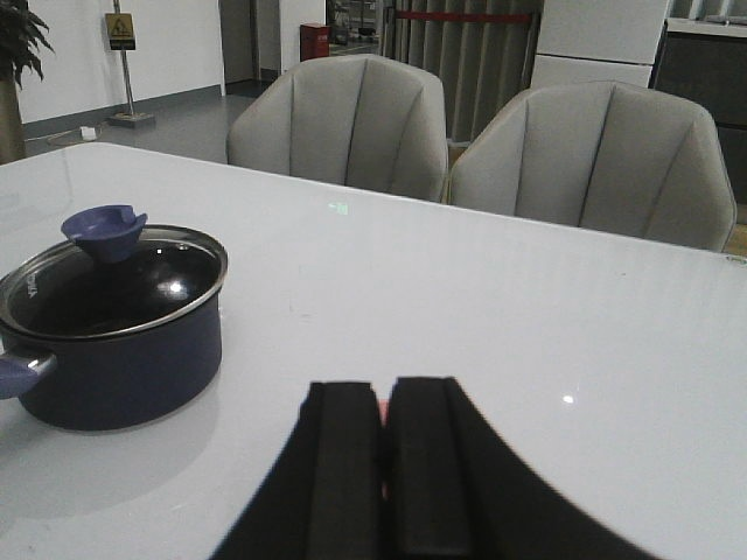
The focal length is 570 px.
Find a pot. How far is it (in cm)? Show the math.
Position in the image: (110, 321)
Edge pixels: (113, 207), (113, 428)
Apparent size = 428 − 207 = 221 px
Actual size ≈ 17.1 cm
Depth = focal length × actual size / apparent size = 570 × 17.1 / 221 = 44.1 cm
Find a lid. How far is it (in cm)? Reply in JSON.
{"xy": [65, 294], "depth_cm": 45.7}
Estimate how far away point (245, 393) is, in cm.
48.1
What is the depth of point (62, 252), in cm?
50.1
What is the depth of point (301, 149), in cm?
126.5
